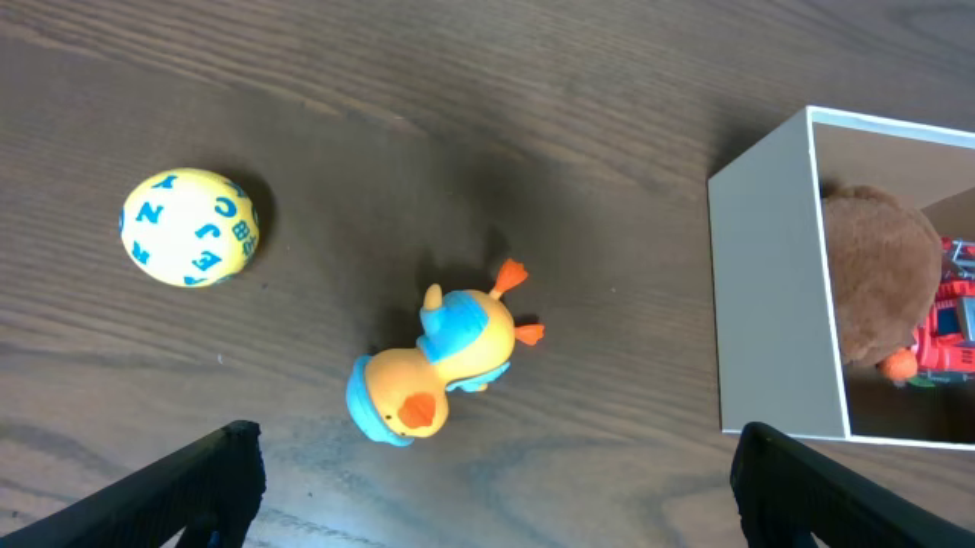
Would lining up on the brown plush toy at column 881, row 236 mean heading right? (yes/no)
yes

The yellow ball, relative to the gripper: left side or right side?
left

from the fingertips, is the orange-and-yellow duck toy at column 404, row 379 under 200 millimetres away
(yes/no)
yes

How far past the fingertips, in the pointing direction, is the yellow ball, in millimetres? Number only.
163

remaining end effector advance to the brown plush toy at column 881, row 236, in millimetres? Number only.
202

